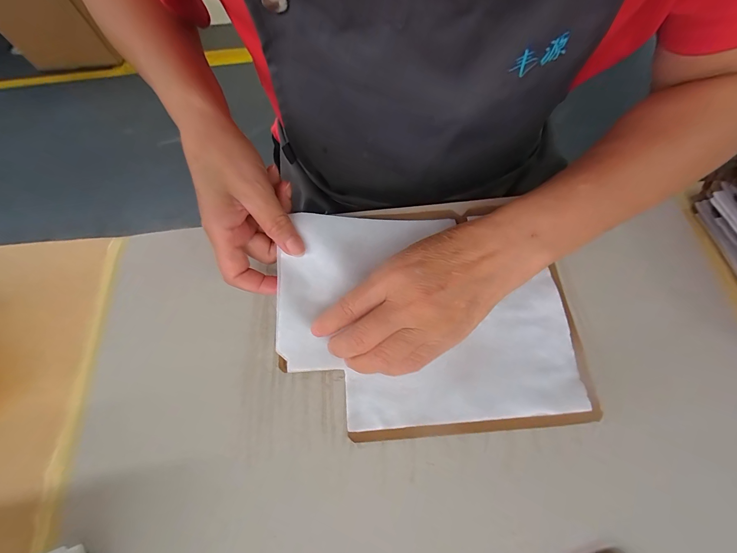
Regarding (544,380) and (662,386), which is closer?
(544,380)

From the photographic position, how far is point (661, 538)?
286 mm

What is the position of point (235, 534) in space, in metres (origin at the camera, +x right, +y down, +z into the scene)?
(-0.093, 0.180, 0.218)

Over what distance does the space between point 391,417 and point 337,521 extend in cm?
7.6

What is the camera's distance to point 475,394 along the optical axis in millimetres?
238

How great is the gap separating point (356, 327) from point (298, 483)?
12.5 cm

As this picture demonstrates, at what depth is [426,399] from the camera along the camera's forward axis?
0.789 feet

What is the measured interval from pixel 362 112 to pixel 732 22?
23.3 cm

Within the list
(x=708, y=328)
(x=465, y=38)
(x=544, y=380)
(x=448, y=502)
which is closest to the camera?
(x=465, y=38)

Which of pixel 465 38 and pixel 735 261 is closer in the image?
pixel 465 38

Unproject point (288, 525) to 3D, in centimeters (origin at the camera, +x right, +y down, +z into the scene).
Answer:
(-5.5, 17.2, 21.5)

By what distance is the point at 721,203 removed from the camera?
0.859 ft

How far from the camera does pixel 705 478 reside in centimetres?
27.3

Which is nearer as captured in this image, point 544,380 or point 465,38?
point 465,38

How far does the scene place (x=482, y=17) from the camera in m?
0.184

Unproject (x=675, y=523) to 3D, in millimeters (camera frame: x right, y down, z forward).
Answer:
(278, 224, 282)

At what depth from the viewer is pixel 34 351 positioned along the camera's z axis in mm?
272

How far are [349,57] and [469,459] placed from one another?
0.971 feet

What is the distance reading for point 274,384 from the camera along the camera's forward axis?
0.252m

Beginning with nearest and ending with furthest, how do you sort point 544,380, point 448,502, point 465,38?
point 465,38 < point 448,502 < point 544,380

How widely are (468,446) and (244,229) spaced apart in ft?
0.785

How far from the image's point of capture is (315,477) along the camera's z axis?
226 mm

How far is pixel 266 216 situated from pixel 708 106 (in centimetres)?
30.8
